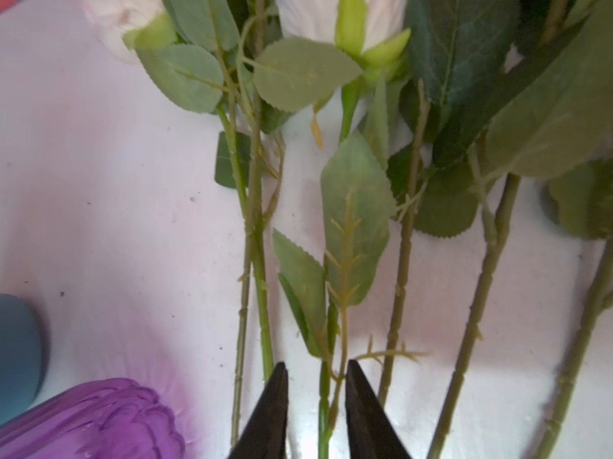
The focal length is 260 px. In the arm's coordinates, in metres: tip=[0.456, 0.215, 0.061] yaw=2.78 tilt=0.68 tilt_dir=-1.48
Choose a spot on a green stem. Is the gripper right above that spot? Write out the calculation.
Green stem: pixel (443, 426)
Where the gripper would land: (318, 364)
Gap right in the image ~ 0.049 m
Gap up in the image ~ -0.030 m
Image right, in the arm's axes = (cos(yaw), sin(yaw)) = (cos(2.78), sin(2.78)) = (-0.935, 0.354)
Image up, in the arm's axes = (-sin(yaw), cos(yaw)) = (-0.354, -0.935)
Move = gap right * image right + gap up * image up = 0.049 * (-0.935, 0.354) + (-0.030) * (-0.354, -0.935) = (-0.035, 0.045) m
Goal = tip + move = (0.456, 0.215) + (-0.035, 0.045) = (0.421, 0.260) m
Length of the move = sqrt((-0.035)**2 + 0.045**2) = 0.057 m
Lined up (within 0.02 m)? 0.057 >= 0.02, so no
